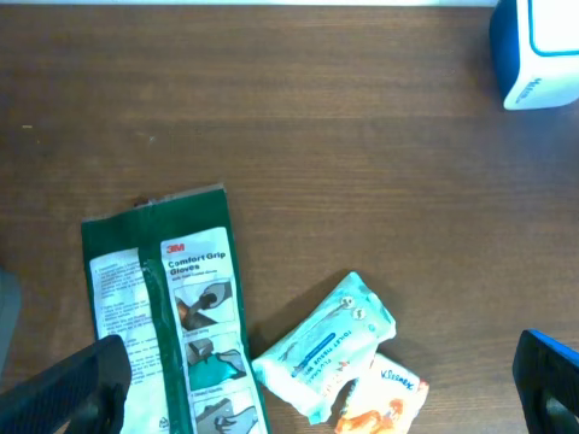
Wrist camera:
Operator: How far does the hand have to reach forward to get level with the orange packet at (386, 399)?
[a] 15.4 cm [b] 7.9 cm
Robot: a
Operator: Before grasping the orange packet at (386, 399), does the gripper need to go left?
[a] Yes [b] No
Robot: b
